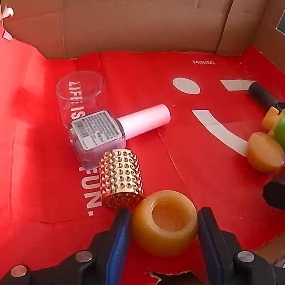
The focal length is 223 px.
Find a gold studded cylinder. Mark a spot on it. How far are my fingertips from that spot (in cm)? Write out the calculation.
Where the fingertips would meet: pixel (162, 216), depth ≈ 13.1 cm
Gold studded cylinder: pixel (121, 184), depth ≈ 12.2 cm
Forward = object depth − fingertip depth = 12.2 − 13.1 = -0.9 cm
Right of the fingertips ≈ -2.3 cm
Down from the fingertips ≈ -2.0 cm
Total distance = √(forward² + right² + down²) = √((-0.9)² + (-2.3)² + (-2.0)²) = 3.2 cm
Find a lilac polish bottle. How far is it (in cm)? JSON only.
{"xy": [111, 131], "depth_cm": 14.6}
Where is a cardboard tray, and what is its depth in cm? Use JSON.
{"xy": [136, 10], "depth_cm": 21.5}
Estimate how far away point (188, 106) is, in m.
0.213
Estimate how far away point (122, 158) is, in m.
0.132
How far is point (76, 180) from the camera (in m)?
0.142
